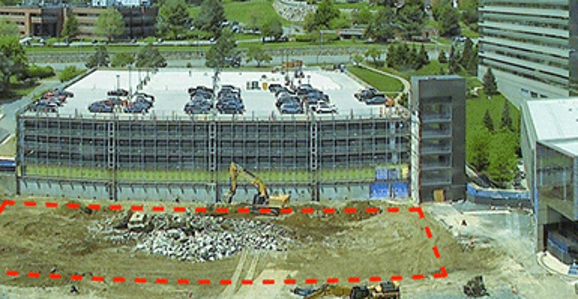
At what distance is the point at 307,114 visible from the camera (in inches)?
2697

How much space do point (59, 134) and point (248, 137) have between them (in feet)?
45.1

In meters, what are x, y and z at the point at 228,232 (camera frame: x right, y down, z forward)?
(-3.75, 5.15, 57.44)

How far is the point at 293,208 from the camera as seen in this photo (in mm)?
64315

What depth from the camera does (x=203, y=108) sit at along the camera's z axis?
70678mm

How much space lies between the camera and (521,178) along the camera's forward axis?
7367 cm

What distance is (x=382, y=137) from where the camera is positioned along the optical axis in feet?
218

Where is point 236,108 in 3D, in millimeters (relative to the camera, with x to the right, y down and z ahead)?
(-4022, -3097, 70542)

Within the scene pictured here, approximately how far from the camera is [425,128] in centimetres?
6460

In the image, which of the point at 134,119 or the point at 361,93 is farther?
the point at 361,93

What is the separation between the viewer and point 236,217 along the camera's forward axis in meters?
61.9

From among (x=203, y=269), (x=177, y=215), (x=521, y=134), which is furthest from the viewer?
(x=521, y=134)

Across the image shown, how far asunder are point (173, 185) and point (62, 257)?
14.3 metres

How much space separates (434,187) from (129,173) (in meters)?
21.7

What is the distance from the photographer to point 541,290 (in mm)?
48544

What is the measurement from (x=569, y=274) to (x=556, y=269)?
3.11ft

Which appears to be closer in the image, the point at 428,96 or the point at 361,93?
the point at 428,96

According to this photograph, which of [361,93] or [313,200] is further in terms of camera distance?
[361,93]

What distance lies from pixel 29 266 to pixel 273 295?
14.2 m

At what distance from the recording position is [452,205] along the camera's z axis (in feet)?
211

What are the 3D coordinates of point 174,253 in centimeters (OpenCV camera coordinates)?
(-668, 606, 5369)

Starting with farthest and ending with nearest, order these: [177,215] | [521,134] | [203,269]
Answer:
[521,134]
[177,215]
[203,269]

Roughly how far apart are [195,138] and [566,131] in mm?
25078
